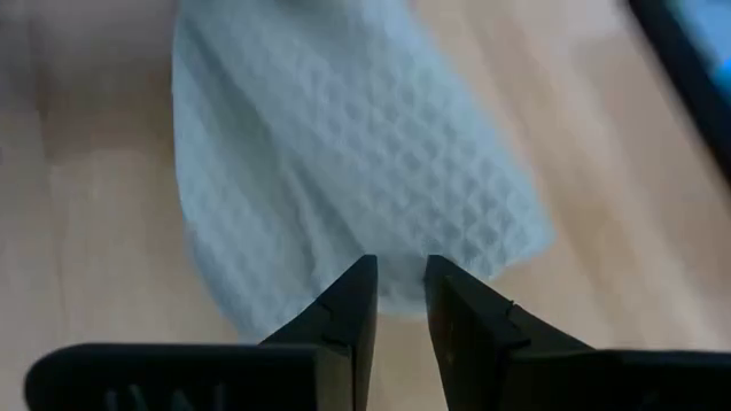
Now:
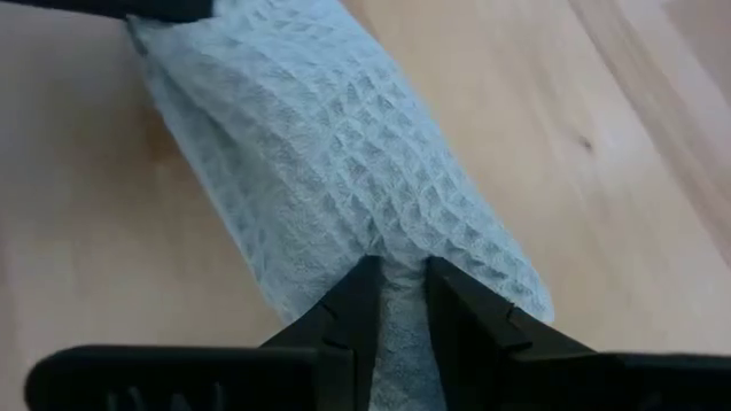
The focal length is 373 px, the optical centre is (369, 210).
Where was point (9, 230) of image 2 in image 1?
out of view
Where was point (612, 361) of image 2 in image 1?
on the gripper
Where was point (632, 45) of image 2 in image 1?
[515, 112]
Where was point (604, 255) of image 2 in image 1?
hidden
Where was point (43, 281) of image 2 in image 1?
out of view
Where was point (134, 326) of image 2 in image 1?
[28, 334]
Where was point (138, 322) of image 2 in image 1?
[32, 330]
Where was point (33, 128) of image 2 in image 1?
out of view
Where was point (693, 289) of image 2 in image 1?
hidden
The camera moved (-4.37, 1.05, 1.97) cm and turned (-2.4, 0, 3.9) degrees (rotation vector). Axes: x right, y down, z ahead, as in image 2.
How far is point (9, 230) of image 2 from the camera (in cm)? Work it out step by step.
In image 1: out of view, so can't triangulate
Estimated depth ≈ 10.6 cm
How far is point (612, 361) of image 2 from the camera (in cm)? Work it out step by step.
In image 1: it moves with the camera, so can't triangulate
Estimated depth ≈ 3.5 cm
